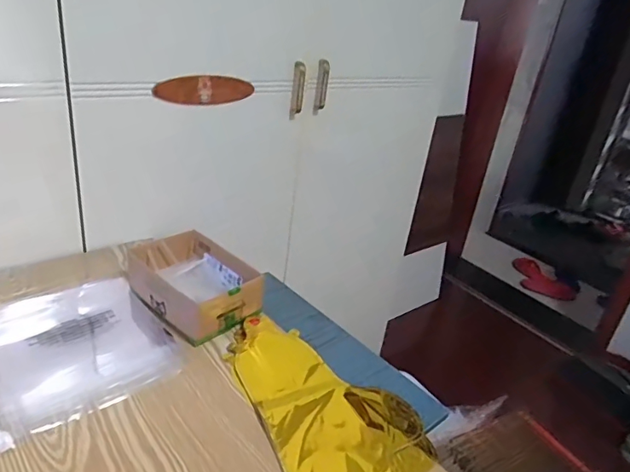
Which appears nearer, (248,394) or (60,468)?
(60,468)

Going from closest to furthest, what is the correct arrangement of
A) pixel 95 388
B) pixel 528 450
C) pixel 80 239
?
pixel 95 388 → pixel 80 239 → pixel 528 450

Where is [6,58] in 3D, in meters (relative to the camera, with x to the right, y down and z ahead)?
(-0.468, -0.269, 0.718)

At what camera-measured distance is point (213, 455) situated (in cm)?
51.8

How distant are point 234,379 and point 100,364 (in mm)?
173

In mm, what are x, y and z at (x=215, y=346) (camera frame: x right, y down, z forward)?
(-140, 154, 670)

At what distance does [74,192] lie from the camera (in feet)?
2.638

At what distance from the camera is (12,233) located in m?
0.755

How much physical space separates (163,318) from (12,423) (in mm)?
229

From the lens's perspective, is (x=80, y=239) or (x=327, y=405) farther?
(x=80, y=239)

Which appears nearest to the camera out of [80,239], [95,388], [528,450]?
[95,388]

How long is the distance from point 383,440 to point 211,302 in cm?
28.6

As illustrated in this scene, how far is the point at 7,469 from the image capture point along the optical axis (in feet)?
1.530

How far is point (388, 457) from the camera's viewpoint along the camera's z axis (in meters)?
0.545

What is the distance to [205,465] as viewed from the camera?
0.506 metres

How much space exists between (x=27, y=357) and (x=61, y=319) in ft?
0.263

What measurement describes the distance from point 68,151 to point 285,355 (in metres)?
0.478

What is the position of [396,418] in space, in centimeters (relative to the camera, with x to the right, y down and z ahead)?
(10.1, 22.7, 60.3)

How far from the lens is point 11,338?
2.059ft

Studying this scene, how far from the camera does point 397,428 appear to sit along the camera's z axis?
0.591 meters

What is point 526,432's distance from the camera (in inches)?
37.42

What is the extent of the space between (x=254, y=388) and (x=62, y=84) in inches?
21.32

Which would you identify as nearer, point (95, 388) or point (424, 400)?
point (95, 388)
